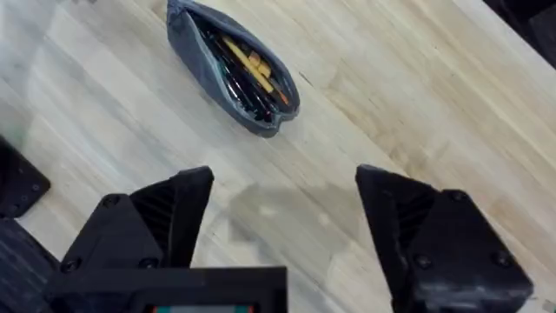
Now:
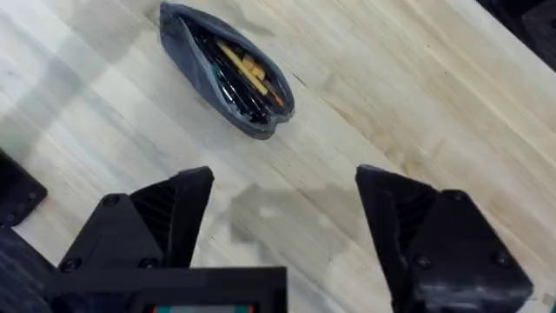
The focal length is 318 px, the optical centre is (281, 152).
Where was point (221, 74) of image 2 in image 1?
[227, 71]
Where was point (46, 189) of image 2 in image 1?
[49, 182]
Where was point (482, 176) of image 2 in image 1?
[486, 180]
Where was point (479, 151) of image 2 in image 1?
[484, 155]
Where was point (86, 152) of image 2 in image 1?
[90, 145]
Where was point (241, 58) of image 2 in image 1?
[248, 55]
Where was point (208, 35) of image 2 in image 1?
[215, 31]
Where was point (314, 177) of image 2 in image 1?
[317, 177]
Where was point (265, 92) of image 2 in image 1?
[270, 90]
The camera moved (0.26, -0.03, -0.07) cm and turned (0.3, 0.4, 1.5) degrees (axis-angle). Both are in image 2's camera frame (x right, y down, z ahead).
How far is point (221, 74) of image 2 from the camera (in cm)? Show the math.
Same point in image 1: (227, 71)
Lens distortion: small
Corrected for the turn = (227, 71) rotated by (-0.3, -0.4, -1.5) degrees = (223, 74)
Shift in x = 223 - 221 = 2 px, too small to triangulate
Depth by eye ≈ 45.8 cm
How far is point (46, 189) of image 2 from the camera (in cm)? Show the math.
Same point in image 1: (49, 182)
Lens distortion: small
Corrected for the turn = (49, 182) rotated by (-0.3, -0.4, -1.5) degrees = (46, 190)
Shift in y = 190 - 189 = 1 px, too small to triangulate
Depth by eye ≈ 46.3 cm
